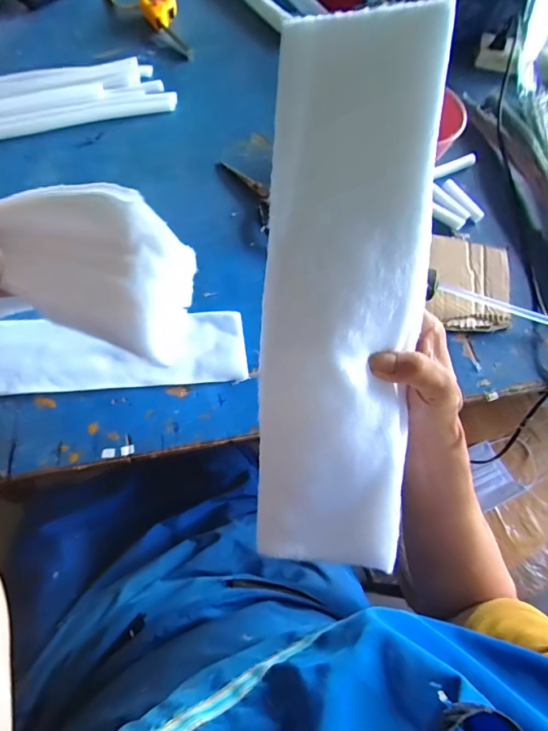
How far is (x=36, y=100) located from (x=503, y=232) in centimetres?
68.8

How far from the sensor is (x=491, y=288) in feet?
1.680

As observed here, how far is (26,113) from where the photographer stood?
23.02 inches

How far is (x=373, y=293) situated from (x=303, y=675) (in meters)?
0.204

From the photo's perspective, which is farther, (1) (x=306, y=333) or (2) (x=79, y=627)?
(2) (x=79, y=627)

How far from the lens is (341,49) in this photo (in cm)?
22.5

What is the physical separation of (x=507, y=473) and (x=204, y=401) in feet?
1.581

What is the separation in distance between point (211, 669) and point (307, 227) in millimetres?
266

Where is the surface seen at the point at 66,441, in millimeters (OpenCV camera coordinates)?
(-210, 77, 410)

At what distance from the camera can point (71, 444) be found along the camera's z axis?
40.9 centimetres

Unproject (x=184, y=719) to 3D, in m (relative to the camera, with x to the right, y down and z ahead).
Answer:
(-0.044, 0.172, 0.200)

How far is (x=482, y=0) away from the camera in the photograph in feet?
2.344

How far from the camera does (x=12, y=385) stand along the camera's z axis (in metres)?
0.428

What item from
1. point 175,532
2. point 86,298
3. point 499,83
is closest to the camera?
point 86,298

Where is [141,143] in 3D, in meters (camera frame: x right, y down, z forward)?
(-0.196, -0.328, 0.598)

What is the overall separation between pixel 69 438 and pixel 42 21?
750 mm

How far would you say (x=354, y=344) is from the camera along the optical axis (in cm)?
24.8

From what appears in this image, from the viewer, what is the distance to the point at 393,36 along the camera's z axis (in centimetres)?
21.5

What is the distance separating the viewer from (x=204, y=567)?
1.412 feet

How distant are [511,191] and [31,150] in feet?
2.283

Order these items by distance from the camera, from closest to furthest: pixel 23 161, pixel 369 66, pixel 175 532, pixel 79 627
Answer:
1. pixel 369 66
2. pixel 79 627
3. pixel 175 532
4. pixel 23 161

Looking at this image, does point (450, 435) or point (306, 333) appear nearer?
point (306, 333)
